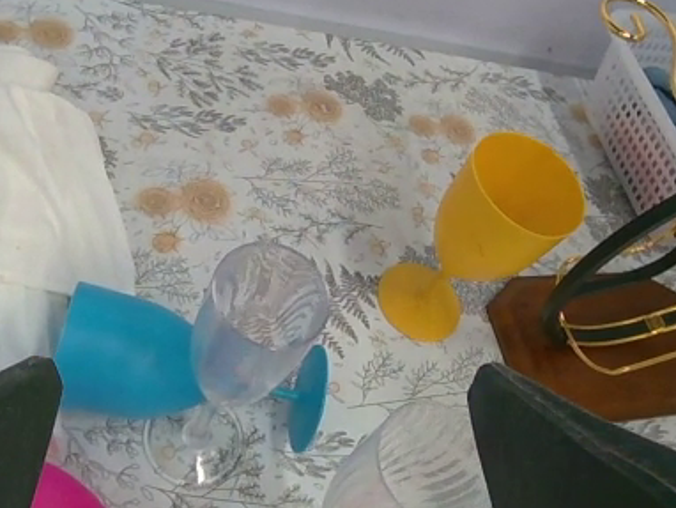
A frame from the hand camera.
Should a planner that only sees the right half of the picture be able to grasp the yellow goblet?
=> yes
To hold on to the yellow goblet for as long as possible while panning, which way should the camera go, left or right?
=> right
